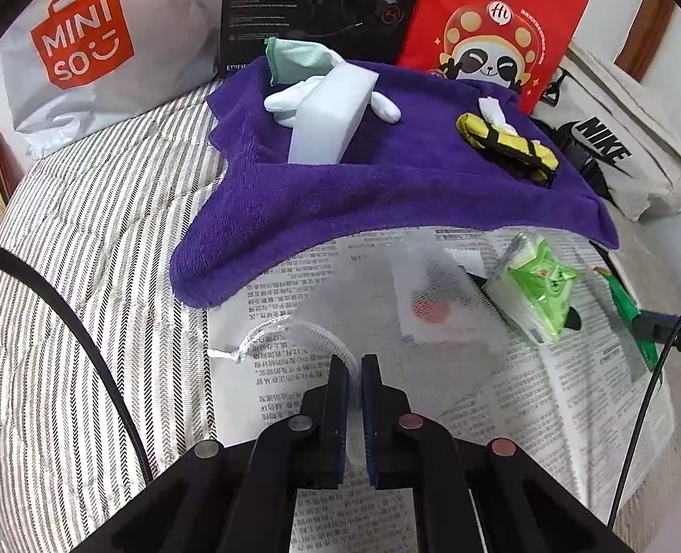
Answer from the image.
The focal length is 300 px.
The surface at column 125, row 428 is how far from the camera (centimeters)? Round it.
The surface at column 125, row 428 sits about 10 cm away.
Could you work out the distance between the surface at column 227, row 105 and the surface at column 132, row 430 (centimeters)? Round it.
Roughly 24 cm.
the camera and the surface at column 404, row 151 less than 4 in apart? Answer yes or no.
no
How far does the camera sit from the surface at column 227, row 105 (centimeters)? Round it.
The surface at column 227, row 105 sits about 21 cm away.
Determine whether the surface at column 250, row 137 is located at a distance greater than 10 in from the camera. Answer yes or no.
no
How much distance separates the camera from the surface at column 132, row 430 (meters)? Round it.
The surface at column 132, row 430 sits about 0.10 m away.
